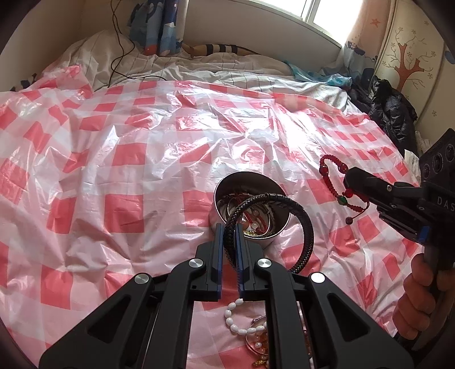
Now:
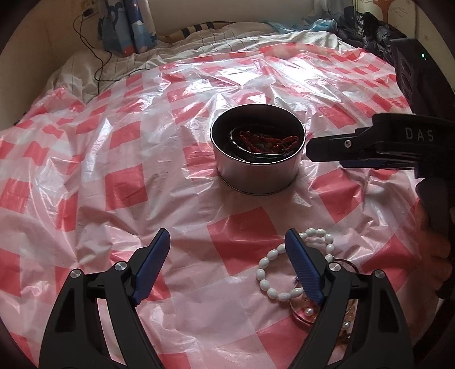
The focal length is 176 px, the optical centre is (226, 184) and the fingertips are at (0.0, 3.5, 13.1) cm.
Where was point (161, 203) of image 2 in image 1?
[156, 239]
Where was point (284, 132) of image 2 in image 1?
[272, 206]
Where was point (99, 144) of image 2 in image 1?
[102, 155]
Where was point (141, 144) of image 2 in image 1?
[144, 173]
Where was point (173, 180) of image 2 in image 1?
[170, 221]
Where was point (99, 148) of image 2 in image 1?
[102, 159]
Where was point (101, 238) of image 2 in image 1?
[95, 254]
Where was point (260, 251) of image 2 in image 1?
[231, 297]
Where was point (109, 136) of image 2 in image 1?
[114, 150]
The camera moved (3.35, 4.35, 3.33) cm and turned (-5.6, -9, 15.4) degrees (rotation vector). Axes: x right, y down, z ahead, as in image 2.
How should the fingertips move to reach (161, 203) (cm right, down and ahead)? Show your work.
Match in image 1: (156, 239)
Lens distortion: small
With the camera's turn undone = (156, 239) rotated by (5.6, 9, -15.4) degrees = (201, 231)
Shift in x = 201 - 161 = 40 px
Pixels from centre = 201 - 226 = -25 px
Depth = (focal length × move right - pixels from centre × move ahead) / shift = (176 × 3.35 - (-25) × 3.33) / 40 = (589.6 - (-83.25)) / 40 = 672.85 / 40 = 16.8 cm
Right of the camera ≈ -6.5 cm
Down from the camera ≈ 1.8 cm
From the fingertips = (right, down, depth) - fingertips = (-6.5, 1.8, 16.8) - (0.0, 3.5, 13.1) = (-6.5, -1.7, 3.7) cm
Between the fingers? no
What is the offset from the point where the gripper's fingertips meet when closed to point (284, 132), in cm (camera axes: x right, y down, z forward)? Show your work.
Match in image 1: (272, 206)
Lens distortion: too large to triangulate
Depth by eye ≈ 19.5 cm
Right of the camera ≈ 6.9 cm
Down from the camera ≈ -6.3 cm
From the fingertips = (right, down, depth) - fingertips = (6.9, -6.3, 19.5) - (0.0, 3.5, 13.1) = (6.9, -9.8, 6.4) cm
Between the fingers? no
